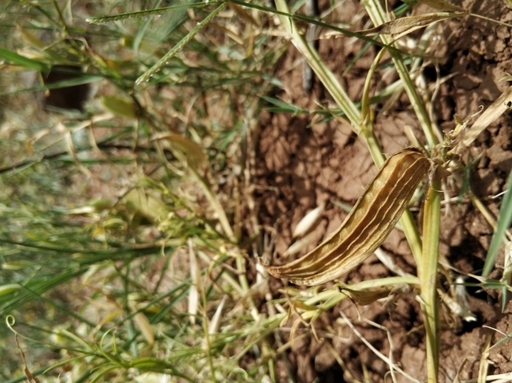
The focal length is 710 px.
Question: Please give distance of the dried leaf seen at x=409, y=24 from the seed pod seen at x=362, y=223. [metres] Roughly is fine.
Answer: roughly 0.05 m

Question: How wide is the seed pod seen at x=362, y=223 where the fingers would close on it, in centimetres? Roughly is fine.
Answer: Approximately 1 cm.

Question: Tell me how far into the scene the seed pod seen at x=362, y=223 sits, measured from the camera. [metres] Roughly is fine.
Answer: 0.19 m.

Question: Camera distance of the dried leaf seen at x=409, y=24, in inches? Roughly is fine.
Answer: Its depth is about 7 in.

